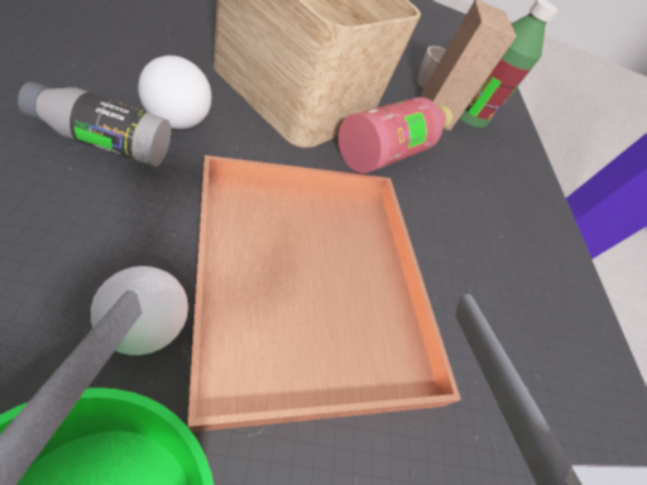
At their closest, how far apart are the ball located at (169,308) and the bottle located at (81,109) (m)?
0.118 meters.
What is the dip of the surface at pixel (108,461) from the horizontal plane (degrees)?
0°.
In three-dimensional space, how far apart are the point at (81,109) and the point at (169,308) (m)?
0.201 meters.
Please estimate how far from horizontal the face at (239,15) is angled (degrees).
90°.
